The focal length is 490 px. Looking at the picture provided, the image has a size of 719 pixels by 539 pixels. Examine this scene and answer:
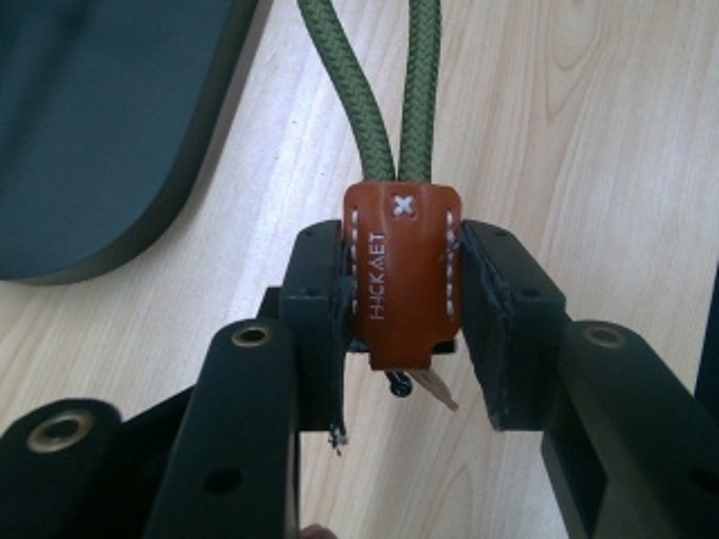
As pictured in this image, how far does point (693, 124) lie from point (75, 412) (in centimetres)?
30.0

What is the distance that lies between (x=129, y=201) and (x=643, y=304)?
0.26 m

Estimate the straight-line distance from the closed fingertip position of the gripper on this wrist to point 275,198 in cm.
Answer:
15.1

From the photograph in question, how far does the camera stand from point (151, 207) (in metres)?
0.22

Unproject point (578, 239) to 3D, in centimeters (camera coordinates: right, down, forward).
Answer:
(11.1, -1.5, 24.4)

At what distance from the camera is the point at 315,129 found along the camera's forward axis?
25.1cm

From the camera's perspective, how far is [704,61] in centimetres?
25.6

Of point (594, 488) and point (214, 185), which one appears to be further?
point (214, 185)

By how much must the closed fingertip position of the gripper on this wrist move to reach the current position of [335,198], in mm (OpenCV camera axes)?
(-19, -31, 139)

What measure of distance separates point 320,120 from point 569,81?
0.13 meters

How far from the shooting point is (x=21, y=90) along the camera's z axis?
0.829 feet

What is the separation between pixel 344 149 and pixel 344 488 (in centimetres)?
16.6

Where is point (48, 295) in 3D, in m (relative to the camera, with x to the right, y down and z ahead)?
(-0.152, 0.013, 0.240)

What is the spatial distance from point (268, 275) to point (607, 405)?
0.645 feet

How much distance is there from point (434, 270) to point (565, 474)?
1.67 inches

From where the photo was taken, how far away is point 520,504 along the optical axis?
228 millimetres

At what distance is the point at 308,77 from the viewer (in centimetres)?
25.5

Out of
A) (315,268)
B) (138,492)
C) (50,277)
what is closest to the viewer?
(138,492)

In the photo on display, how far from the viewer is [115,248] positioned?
8.65 inches

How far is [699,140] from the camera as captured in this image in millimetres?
250

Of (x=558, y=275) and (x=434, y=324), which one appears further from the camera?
(x=558, y=275)

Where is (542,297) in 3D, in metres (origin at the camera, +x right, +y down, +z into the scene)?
(0.028, 0.004, 0.074)

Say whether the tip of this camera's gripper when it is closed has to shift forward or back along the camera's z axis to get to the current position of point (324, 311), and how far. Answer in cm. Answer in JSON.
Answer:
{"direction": "back", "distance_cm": 3.0}

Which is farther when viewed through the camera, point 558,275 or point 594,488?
point 558,275

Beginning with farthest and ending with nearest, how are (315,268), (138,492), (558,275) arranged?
(558,275) > (315,268) > (138,492)

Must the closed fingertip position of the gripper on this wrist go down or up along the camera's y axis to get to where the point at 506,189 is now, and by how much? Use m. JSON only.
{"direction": "up", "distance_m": 0.036}

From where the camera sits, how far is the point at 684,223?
0.24m
